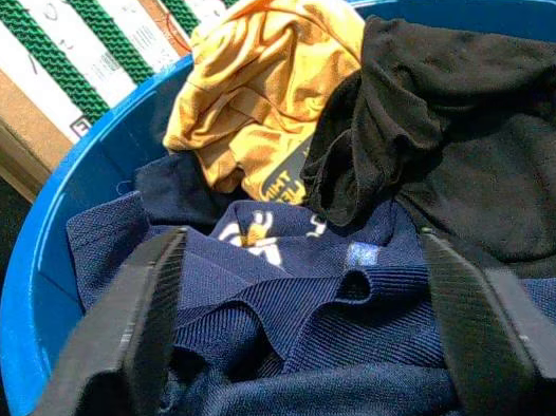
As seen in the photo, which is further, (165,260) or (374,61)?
(374,61)

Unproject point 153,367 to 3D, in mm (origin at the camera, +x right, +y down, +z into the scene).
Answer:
(-24, 31, 83)

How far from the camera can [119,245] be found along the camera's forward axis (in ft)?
0.67

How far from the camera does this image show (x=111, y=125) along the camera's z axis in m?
0.23

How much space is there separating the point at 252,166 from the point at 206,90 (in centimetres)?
5.8

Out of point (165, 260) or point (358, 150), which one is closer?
point (165, 260)

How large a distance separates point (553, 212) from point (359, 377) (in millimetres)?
148

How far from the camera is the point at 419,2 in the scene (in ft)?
1.00

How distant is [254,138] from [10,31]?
0.511 ft

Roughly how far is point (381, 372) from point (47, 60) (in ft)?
0.82

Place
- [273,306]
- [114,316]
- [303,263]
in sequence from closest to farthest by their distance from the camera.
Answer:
[114,316] < [273,306] < [303,263]

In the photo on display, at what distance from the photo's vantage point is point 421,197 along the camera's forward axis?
0.23 metres

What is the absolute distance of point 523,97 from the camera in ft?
0.76

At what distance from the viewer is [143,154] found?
0.26 meters

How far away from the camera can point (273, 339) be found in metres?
0.14

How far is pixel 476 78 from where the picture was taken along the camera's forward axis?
0.22 m

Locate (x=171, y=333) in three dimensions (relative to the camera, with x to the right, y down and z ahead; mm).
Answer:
(-23, 28, 95)

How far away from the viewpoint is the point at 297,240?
0.821 ft

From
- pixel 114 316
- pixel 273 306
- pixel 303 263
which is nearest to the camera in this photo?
pixel 114 316

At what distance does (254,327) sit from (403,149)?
0.446ft

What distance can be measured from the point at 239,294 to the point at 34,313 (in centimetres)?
6.6

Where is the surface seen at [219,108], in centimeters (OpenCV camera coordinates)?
(-3.8, -6.4, 27.0)

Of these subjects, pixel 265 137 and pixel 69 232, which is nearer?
pixel 69 232
